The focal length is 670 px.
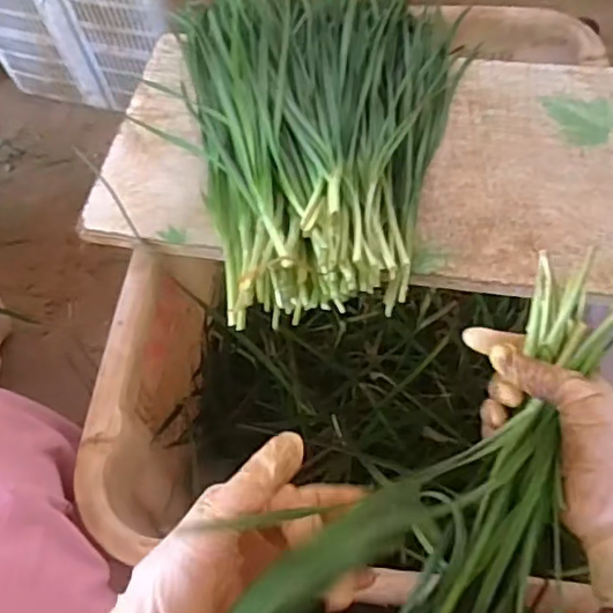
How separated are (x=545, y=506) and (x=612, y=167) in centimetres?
39.5

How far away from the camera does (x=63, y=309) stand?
1.065 meters

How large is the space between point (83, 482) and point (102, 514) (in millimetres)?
30

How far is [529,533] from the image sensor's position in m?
0.413

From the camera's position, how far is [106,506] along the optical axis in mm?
527

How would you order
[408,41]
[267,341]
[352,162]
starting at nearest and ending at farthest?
[352,162]
[408,41]
[267,341]

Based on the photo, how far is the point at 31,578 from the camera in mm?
456

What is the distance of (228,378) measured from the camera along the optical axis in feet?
2.646

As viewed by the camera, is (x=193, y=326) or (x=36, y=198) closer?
(x=193, y=326)

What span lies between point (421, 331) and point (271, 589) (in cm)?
49.6

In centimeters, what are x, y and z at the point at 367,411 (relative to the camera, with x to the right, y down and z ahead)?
(6.7, 11.6, 74.4)

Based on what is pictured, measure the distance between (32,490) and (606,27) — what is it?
1500mm

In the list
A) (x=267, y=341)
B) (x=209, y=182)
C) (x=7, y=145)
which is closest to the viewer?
(x=209, y=182)

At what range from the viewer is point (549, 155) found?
2.241 feet

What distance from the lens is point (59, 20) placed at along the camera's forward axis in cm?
112.2

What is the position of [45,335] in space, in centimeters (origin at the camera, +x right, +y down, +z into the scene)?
(-40.6, 4.6, 103.6)

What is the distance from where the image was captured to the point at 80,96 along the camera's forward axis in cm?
128.7

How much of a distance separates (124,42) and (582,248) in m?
0.873

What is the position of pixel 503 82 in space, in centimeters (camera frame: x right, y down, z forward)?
(21.8, -24.7, 73.8)

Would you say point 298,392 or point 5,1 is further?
point 5,1

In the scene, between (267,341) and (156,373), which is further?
(267,341)

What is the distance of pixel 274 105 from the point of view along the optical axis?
0.615 m

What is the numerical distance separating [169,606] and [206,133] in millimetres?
492
